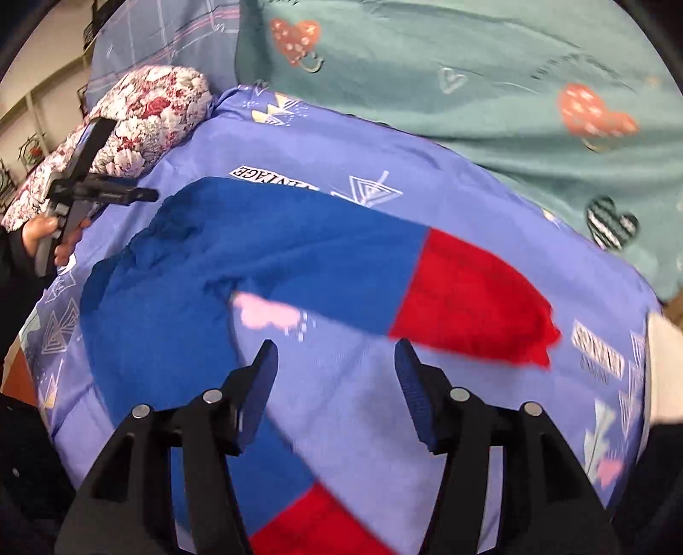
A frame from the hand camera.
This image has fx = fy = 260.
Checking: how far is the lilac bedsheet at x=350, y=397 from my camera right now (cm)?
25.1 cm
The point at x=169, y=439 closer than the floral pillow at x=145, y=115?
Yes
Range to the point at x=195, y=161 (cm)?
45.0 cm
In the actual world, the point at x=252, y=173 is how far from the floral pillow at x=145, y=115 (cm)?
36.9 cm
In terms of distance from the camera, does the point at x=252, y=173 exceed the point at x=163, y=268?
Yes
